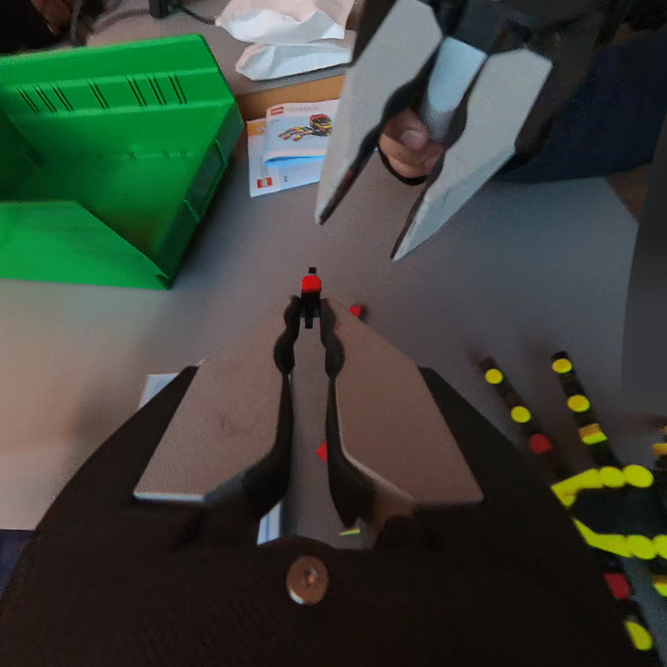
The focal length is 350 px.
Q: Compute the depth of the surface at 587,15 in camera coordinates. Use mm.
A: 153
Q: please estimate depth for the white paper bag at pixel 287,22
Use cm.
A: 34.5
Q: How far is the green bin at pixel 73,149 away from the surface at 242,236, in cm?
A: 28.1
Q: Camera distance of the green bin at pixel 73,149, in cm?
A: 40.4
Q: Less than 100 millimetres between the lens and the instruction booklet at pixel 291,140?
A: Nope
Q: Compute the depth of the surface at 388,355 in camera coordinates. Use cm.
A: 10.1
